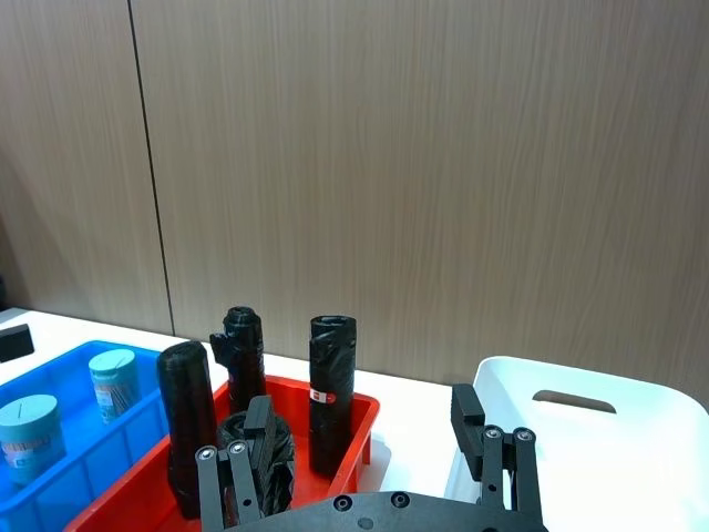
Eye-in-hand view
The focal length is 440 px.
Please compare the surface at (132, 461) and the surface at (684, 502) and say which is nearer to the camera.
Options: the surface at (684, 502) | the surface at (132, 461)
-> the surface at (684, 502)
In three-dimensional space, how far apart are the surface at (294, 85) and the surface at (132, 461)?
Options: 111 millimetres | 474 millimetres | 54 millimetres | 229 millimetres
-> 474 millimetres
Taking 800 millimetres as the threshold, is the surface at (459, 290) beyond it from the camera?
Options: Yes | No
-> No
the surface at (328, 169) or the surface at (135, 484) nearer to camera
Options: the surface at (135, 484) | the surface at (328, 169)
-> the surface at (135, 484)
